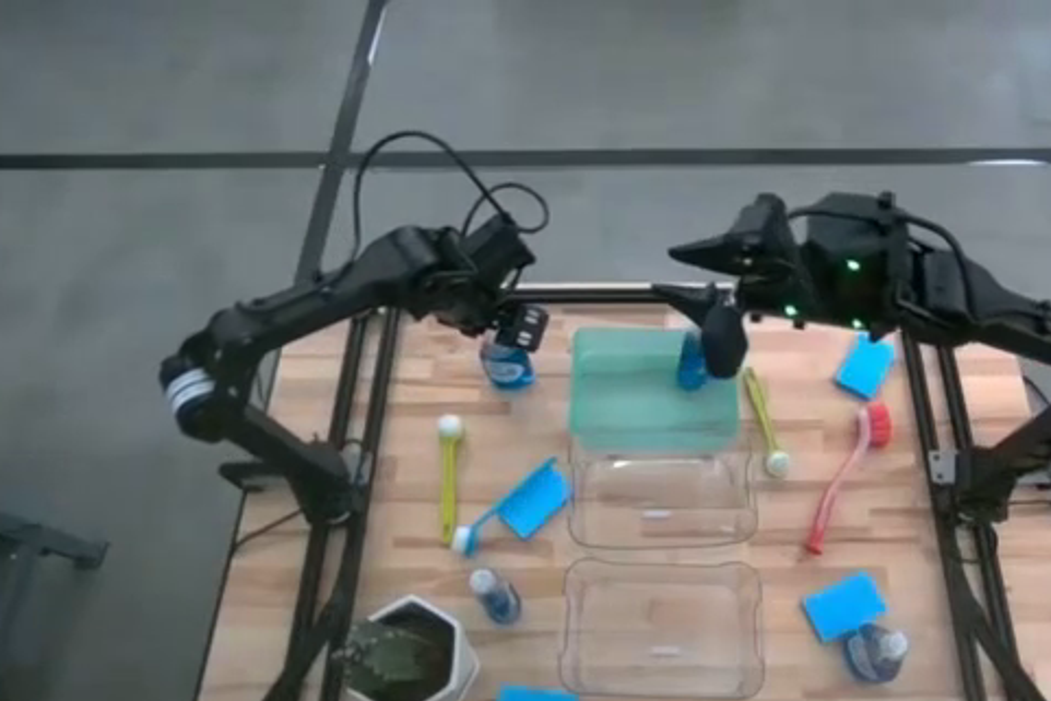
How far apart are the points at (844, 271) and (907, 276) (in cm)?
6.1
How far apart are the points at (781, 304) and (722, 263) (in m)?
0.095
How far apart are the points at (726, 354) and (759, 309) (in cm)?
6.4
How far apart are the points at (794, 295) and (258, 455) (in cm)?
61.8
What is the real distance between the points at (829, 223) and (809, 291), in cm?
8.1
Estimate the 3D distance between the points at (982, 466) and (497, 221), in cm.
66.9
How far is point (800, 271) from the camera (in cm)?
60.8
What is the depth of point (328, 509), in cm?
93.9
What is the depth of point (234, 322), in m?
0.656
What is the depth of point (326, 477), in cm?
89.5
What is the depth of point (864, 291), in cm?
56.3
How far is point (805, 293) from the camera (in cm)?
60.6
